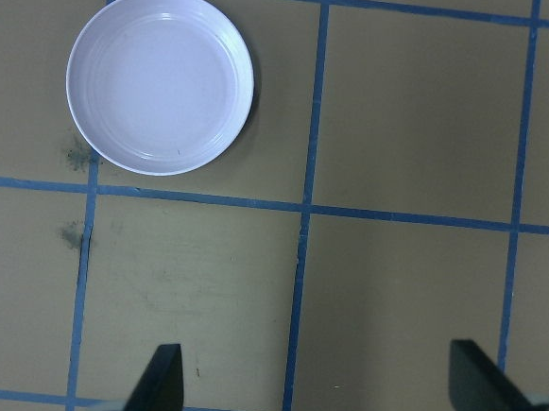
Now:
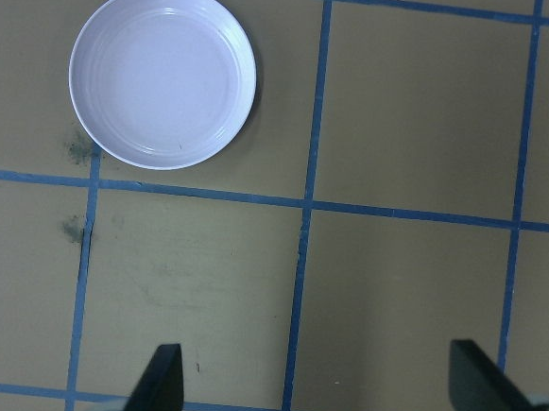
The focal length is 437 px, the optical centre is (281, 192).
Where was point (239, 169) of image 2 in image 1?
[237, 174]
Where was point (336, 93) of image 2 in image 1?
[334, 97]
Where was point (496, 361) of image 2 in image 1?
[496, 361]
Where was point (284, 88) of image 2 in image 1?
[282, 92]
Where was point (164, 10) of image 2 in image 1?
[162, 16]
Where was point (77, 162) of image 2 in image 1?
[75, 168]
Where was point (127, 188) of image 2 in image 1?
[125, 194]
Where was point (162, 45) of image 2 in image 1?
[160, 51]
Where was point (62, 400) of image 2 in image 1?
[62, 406]
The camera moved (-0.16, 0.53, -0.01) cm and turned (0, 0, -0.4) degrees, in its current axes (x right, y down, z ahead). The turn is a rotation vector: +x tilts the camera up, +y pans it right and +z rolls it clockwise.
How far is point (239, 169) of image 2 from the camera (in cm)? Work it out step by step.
In image 1: (237, 174)
Lens distortion: small
Without the rotation = (237, 174) rotated by (0, 0, 0.4) degrees = (237, 174)
Parallax in y = 174 - 169 = 5 px, too small to triangulate
Depth by eye ≈ 48.8 cm
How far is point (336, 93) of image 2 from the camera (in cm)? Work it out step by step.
In image 1: (334, 97)
Lens distortion: small
Without the rotation = (334, 97) rotated by (0, 0, 0.4) degrees = (335, 97)
Parallax in y = 97 - 93 = 4 px, too small to triangulate
Depth by eye ≈ 49.2 cm
